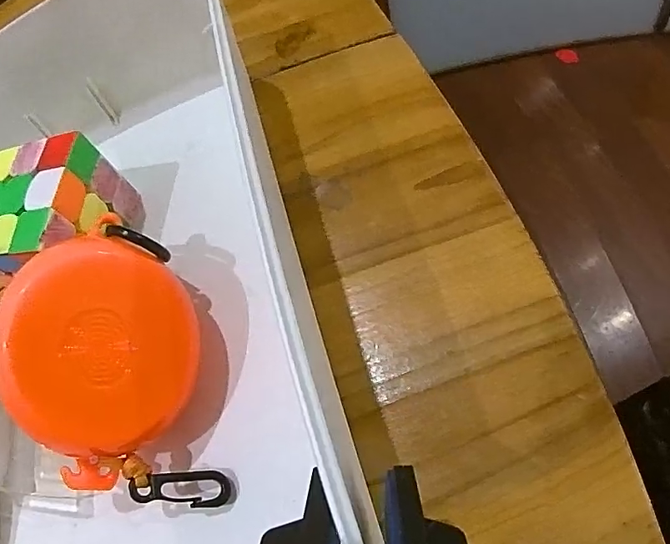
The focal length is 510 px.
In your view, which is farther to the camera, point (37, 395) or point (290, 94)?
point (290, 94)

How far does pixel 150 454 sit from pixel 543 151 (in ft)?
3.23

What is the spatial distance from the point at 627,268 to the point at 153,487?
91.9 centimetres

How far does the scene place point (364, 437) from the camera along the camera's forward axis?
17.5 centimetres

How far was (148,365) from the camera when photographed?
16.0 centimetres

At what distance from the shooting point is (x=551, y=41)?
105.2 cm

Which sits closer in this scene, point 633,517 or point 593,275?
point 633,517

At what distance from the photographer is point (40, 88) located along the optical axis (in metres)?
0.22

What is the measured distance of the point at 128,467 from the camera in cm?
15.8

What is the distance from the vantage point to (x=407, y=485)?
10.0 centimetres

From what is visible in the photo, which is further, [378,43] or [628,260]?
[628,260]

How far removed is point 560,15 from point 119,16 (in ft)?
3.53

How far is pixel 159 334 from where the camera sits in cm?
16.3

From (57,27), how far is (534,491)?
0.28 meters

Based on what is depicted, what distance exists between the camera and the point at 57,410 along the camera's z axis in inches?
5.68

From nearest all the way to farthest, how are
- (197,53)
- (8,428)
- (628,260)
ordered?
(8,428) → (197,53) → (628,260)

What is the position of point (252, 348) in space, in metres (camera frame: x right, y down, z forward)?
(-0.031, 0.029, 0.193)

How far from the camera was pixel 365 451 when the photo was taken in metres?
0.17

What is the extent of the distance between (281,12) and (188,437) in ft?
0.78

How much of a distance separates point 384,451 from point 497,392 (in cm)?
4.5

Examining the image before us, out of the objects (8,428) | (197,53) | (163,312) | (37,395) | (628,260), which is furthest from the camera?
(628,260)

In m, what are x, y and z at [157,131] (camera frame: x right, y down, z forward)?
(-0.092, -0.075, 0.250)

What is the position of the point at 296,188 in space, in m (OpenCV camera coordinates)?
(-0.017, -0.036, 0.221)
